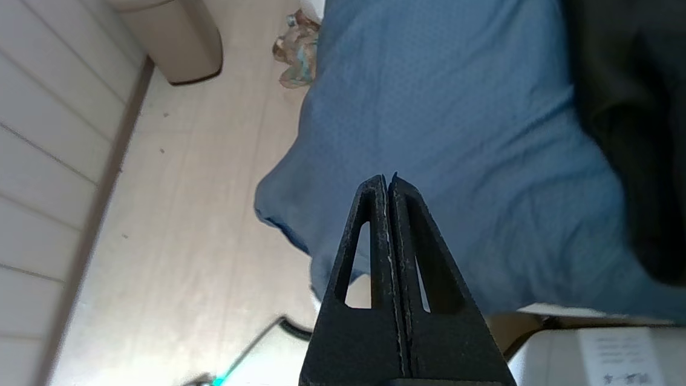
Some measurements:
What distance separates the bin at (169, 28) from the camera? Measure in cm. It's roughly 115.9 cm from the lens.
Depth estimate for the spot at pixel (160, 134), please. Measure in cm. 129.3 cm, roughly.
How far is the spot at pixel (74, 184) from the bed at (448, 130)? Measure in cm. Straight line: 113.9 cm.
Determine whether the bed at (448, 130) is located at a distance greater than 60 cm from the camera. Yes or no? no
Estimate depth: the spot at pixel (39, 24). Measure in cm. Roughly 100.5 cm from the viewpoint.
Which is closer to where the photo was taken from, the spot at pixel (123, 302) or the spot at pixel (601, 377)? Pretty sure it's the spot at pixel (601, 377).
What is the distance between the bin at (169, 28) and the spot at pixel (39, 24), measured point to point? Measure in cm. ~30.2 cm
Range to the spot at pixel (214, 184)? Measure in cm. Maybe 118.2 cm.
